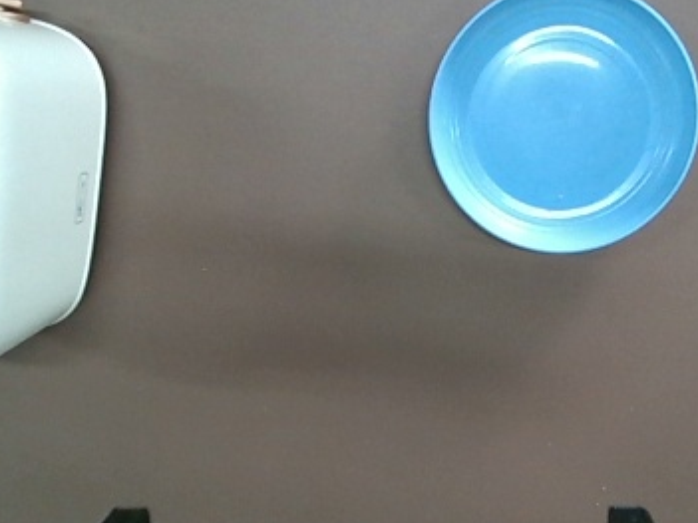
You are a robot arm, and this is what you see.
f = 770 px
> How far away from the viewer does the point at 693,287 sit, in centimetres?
59.2
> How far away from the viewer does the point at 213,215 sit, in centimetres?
61.8
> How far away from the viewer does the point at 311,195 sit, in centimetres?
60.6
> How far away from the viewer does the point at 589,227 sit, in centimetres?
57.4
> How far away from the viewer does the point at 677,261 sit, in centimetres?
58.8
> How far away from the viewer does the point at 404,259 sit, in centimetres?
61.1
